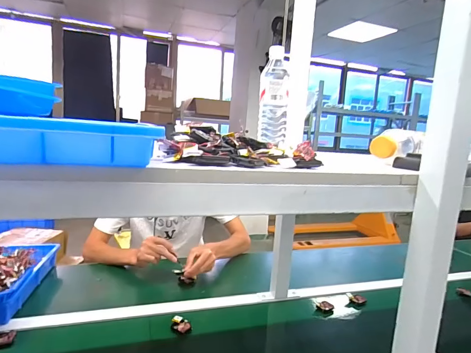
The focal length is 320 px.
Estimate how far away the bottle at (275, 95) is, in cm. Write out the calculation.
Edges: (277, 45), (272, 144)
Real size: about 21.2 cm
Apparent size = sqrt((277 - 272)^2 + (144 - 45)^2) = 99 px
Distance = focal length * real size / apparent size = 320 * 21.2 / 99 = 68.5 cm
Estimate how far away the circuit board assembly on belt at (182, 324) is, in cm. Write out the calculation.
Edges: (170, 325), (191, 325)
Real size: about 4.9 cm
Apparent size = 191 - 170 = 21 px
Distance = focal length * real size / apparent size = 320 * 4.9 / 21 = 74.7 cm
